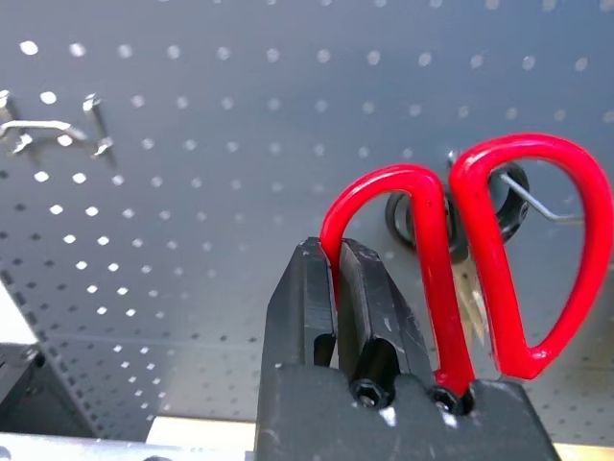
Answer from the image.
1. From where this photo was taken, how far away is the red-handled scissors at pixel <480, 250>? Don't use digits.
eleven centimetres
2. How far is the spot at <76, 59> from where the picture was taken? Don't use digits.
nineteen centimetres
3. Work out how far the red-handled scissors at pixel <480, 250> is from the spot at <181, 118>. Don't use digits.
sixteen centimetres
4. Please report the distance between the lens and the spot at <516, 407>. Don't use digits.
six centimetres
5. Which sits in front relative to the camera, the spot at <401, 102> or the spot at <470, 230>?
the spot at <470, 230>
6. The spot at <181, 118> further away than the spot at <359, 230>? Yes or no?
no
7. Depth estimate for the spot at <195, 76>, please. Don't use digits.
nineteen centimetres
